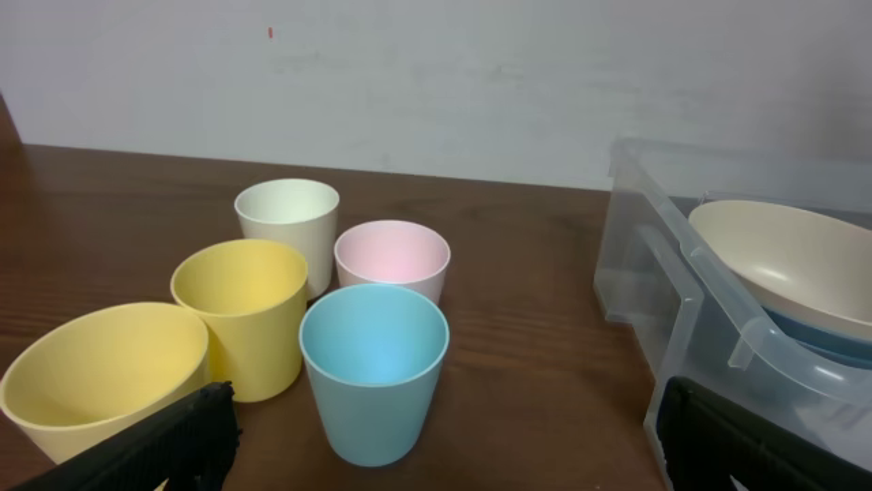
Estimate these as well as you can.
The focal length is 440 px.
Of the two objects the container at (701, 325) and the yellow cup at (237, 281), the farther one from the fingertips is the yellow cup.
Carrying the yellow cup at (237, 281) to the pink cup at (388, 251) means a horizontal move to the right in the frame.
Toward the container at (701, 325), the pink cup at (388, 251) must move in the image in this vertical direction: down.
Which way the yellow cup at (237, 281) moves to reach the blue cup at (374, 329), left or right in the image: right.
